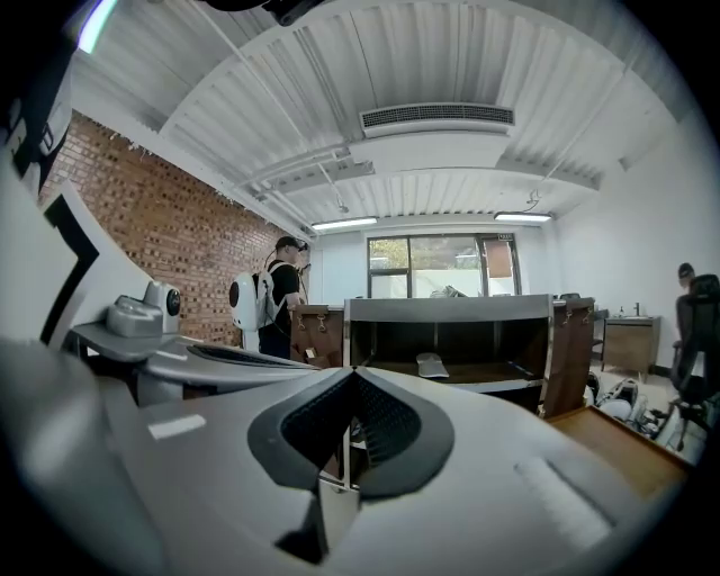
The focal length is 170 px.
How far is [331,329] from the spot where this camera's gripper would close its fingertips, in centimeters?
55.4

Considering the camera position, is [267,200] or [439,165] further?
[267,200]

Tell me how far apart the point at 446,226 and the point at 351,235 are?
2089 mm

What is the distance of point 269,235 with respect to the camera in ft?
8.74

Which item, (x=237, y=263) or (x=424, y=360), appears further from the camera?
(x=237, y=263)

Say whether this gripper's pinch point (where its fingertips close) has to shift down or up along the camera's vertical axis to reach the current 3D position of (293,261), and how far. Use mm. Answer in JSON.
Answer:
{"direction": "up", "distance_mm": 235}

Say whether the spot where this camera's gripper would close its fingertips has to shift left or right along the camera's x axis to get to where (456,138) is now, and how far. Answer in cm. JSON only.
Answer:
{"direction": "right", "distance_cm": 93.5}

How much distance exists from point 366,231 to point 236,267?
2664mm

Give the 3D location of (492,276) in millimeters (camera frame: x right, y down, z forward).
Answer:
(2919, -162, 3091)

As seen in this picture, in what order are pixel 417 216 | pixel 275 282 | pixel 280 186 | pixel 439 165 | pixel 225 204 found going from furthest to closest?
pixel 417 216
pixel 280 186
pixel 225 204
pixel 439 165
pixel 275 282

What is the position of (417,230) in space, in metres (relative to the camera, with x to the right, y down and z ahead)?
(1.326, -1.169, 3.479)

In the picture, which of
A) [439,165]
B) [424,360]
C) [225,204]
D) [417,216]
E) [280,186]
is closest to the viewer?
[424,360]

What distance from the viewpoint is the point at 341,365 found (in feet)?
1.98

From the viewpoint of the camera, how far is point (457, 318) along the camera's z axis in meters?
0.49

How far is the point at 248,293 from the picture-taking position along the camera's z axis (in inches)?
38.40

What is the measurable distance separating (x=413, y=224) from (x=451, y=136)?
7.156 ft

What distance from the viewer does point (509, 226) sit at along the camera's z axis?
2866mm

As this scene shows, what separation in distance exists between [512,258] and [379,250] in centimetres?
306.4

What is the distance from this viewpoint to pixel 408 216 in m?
3.34

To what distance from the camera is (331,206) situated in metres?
2.99

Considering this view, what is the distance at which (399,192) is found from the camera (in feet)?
8.56

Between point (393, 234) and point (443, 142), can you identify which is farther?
point (393, 234)

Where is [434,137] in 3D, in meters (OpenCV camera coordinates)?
(0.719, -1.348, 1.194)

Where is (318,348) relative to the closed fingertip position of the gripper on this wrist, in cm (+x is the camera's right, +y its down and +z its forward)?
(-14.6, 20.6, 54.1)

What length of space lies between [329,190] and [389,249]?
6.130 feet

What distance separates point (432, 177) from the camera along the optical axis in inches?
84.61

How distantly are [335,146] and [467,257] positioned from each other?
3.33 meters
